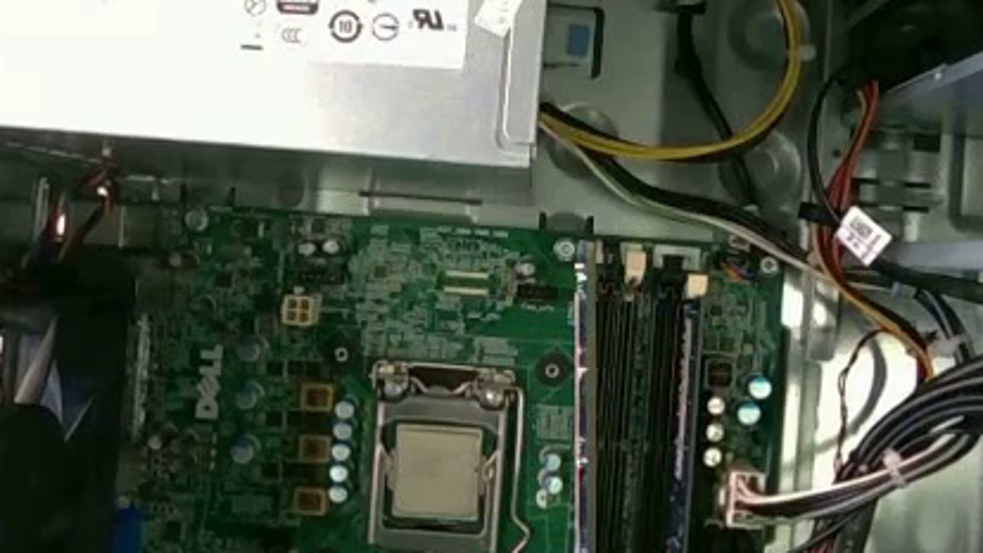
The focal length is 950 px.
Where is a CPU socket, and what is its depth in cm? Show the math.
Pixel: (445, 421)
Edge pixels: (373, 462), (504, 466)
Size in the image = sqrt((504 - 373)^2 + (466 - 462)^2) = 131 px
True size: about 4.5 cm
Distance from the camera = focal length * true size / size in the image = 950 * 4.5 / 131 = 32.6 cm
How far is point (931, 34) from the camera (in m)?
0.270
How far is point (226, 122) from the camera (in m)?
0.195
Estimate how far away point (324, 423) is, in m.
0.332
